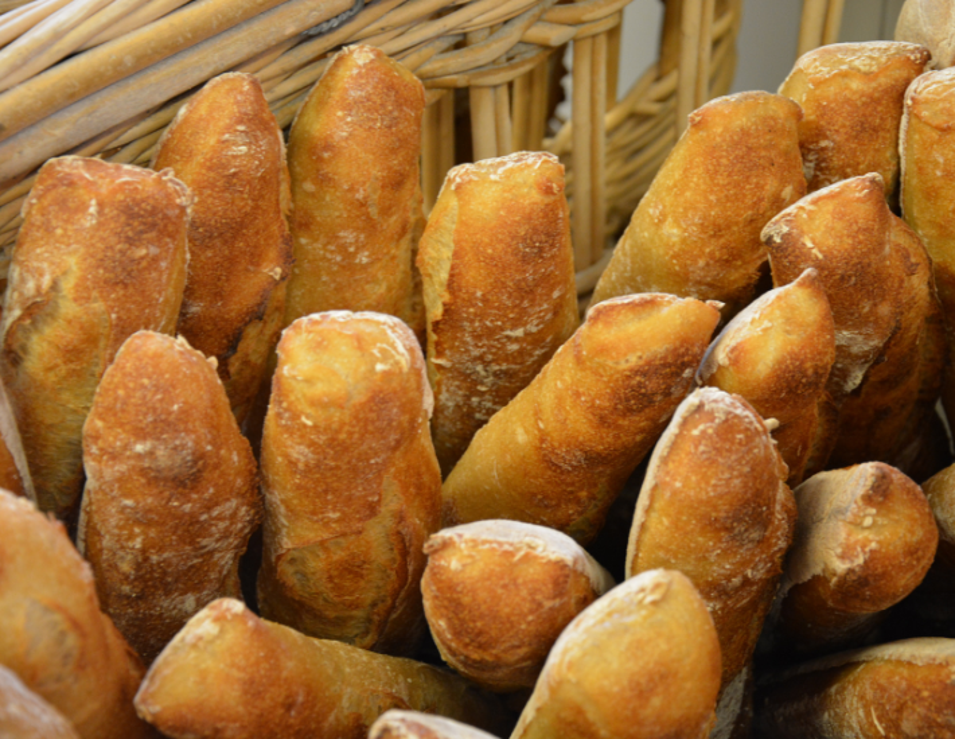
the vertical wicker rod at x=581, y=151 width, estimated:
1.0cm.
nearer item, the crusty baguette at x=233, y=229 vs the vertical wicker rod at x=581, y=151:
The crusty baguette.
